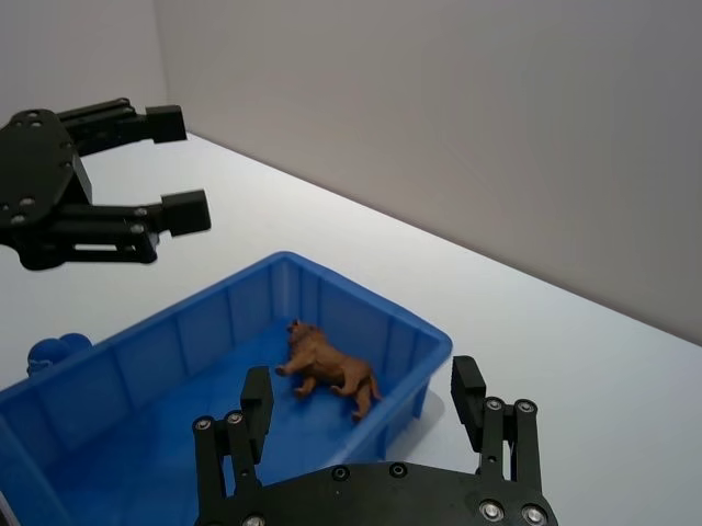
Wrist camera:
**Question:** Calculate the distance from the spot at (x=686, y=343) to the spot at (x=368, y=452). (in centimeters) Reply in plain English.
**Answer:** Approximately 35.3 centimetres.

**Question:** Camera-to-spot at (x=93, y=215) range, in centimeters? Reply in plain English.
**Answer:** The camera is 17.6 centimetres from the spot at (x=93, y=215).

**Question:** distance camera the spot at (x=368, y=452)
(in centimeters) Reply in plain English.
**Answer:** The camera is 27.7 centimetres from the spot at (x=368, y=452).

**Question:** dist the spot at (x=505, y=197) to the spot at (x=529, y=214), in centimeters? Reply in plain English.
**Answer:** About 3.2 centimetres.

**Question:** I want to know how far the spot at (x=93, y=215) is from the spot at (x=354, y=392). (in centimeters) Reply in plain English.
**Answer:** About 22.7 centimetres apart.

